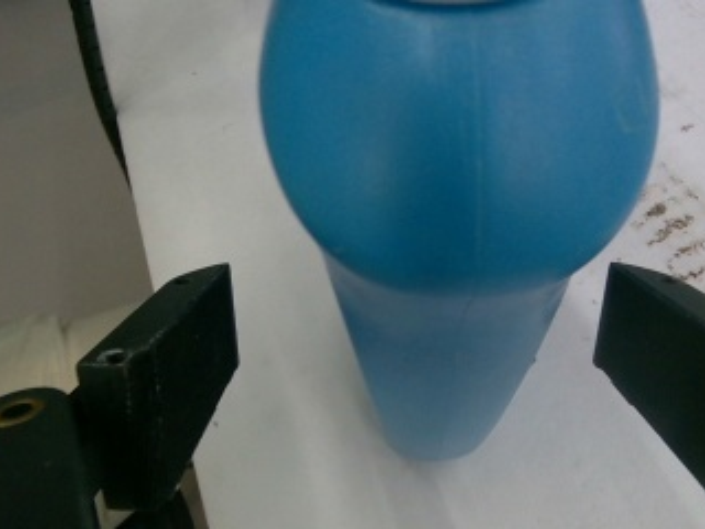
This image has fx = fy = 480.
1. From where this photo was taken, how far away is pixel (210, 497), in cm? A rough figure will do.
19 cm.
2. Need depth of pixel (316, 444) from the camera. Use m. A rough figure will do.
0.19 m.
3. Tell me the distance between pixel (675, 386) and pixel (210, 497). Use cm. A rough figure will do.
17 cm.
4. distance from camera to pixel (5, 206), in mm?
1161 mm.
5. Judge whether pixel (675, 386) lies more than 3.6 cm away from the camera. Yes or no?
Yes.
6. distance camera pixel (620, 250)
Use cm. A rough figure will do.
22 cm.
